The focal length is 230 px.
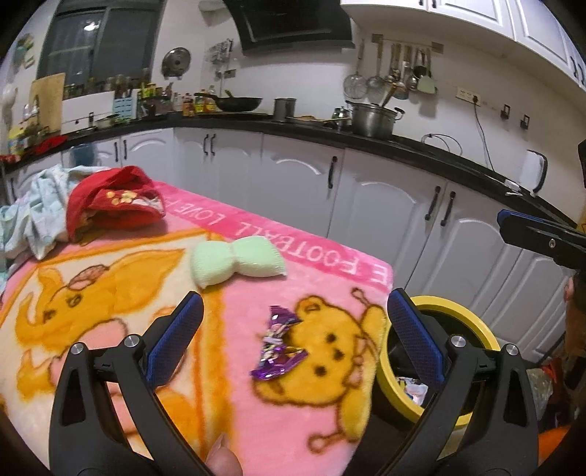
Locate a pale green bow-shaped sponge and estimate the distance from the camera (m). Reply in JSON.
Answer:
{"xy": [238, 262], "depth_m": 0.292}

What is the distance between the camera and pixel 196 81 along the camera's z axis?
5.516 feet

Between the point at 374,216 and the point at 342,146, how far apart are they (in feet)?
0.945

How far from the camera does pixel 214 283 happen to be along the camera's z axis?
277 millimetres

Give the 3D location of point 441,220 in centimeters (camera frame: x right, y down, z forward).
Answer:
(51.6, -4.3, 66.0)

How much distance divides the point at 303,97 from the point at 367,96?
43.7 centimetres

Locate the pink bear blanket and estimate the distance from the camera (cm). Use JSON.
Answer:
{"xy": [110, 293], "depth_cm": 22.5}

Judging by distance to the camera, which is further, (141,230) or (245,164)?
(245,164)

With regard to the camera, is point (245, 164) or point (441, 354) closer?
point (441, 354)

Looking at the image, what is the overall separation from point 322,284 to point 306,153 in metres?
0.676

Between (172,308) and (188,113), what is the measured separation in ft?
6.477

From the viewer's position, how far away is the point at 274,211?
1079 mm

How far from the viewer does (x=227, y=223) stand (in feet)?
1.456

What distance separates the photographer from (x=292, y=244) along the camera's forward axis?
406 mm

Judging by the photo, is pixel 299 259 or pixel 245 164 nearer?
pixel 299 259

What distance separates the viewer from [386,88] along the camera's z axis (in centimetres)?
101.4

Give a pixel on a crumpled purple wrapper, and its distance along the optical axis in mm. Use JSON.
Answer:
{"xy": [277, 346], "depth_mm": 197}

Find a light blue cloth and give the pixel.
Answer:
[33, 212]

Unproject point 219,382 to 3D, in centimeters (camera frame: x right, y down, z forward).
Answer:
(-6.9, 14.0, 16.9)

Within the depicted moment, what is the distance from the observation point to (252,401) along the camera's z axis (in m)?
0.158

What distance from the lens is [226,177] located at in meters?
1.181
